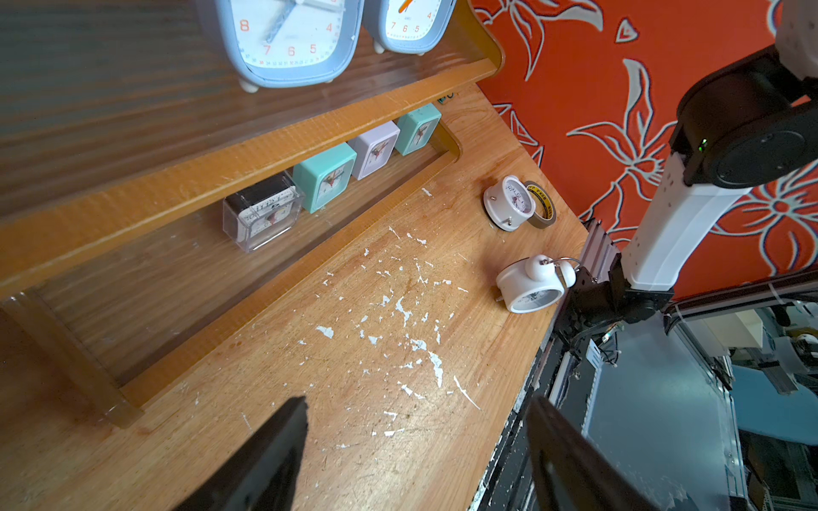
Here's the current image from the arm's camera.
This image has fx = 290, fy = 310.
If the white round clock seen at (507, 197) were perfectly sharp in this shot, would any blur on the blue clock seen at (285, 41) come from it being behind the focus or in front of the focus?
in front of the focus

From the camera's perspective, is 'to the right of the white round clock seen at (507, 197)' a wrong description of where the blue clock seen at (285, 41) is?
yes

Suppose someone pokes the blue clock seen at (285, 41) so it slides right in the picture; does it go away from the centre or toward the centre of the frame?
toward the centre

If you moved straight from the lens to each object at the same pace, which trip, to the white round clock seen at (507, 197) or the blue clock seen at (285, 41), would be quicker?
the blue clock

